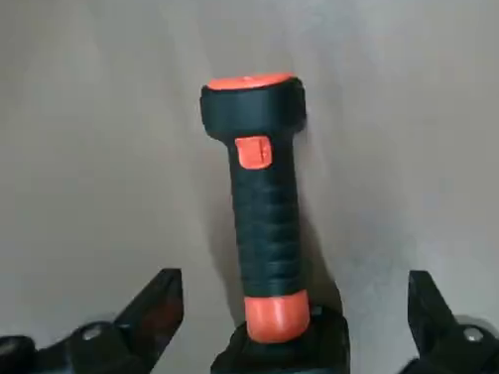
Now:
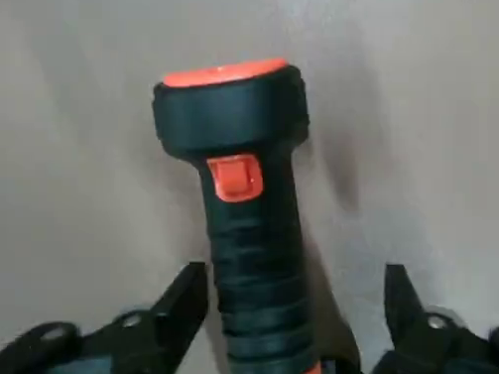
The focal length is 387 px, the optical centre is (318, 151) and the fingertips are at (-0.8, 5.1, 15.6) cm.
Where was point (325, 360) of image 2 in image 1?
[315, 305]
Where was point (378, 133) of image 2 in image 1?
[364, 127]
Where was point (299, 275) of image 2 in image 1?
[294, 227]
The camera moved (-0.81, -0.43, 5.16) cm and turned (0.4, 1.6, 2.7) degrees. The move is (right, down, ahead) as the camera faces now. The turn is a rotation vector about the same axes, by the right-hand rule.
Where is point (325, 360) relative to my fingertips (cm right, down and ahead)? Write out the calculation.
Match in image 1: (315, 305)
Lens distortion: small
Corrected for the turn = (315, 305) rotated by (-0.4, -1.6, -2.7) degrees = (312, 308)
Parallax in y = 308 - 360 = -52 px
Pixels from centre = 308 - 151 = 157 px
Depth = (focal length * move down - pixels from centre * move ahead) / parallax = (387 * (-0.43) - 157 * 5.16) / (-52) = (-166.41 - 810.12) / (-52) = -976.53 / (-52) = 18.8 cm
Right of the camera: about 0.4 cm
Down from the camera: about 10.3 cm
From the fingertips = (right, down, depth) - fingertips = (0.4, 10.3, 18.8) - (-0.8, 5.1, 15.6) = (1.2, 5.2, 3.2) cm
Between the fingers? no
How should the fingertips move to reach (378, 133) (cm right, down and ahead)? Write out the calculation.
Match in image 1: (364, 127)
Lens distortion: small
Corrected for the turn = (364, 127) rotated by (-0.4, -1.6, -2.7) degrees = (352, 128)
Parallax in x = 352 - 378 = -26 px
Pixels from centre = 352 - 318 = 34 px
Depth = (focal length * move right - pixels from centre * move ahead) / parallax = (387 * (-0.81) - 34 * 5.16) / (-26) = (-313.47 - 175.44) / (-26) = -488.91 / (-26) = 18.8 cm
Right of the camera = (x - centre x) * depth / focal length = (378 - 318) * 18.8 / 387 = 2.9 cm
Down from the camera = (y - centre y) * depth / focal length = (133 - 151) * 18.8 / 387 = -0.9 cm
From the fingertips = (right, down, depth) - fingertips = (2.9, -0.9, 18.8) - (-0.8, 5.1, 15.6) = (3.7, -6.0, 3.2) cm
Between the fingers? no
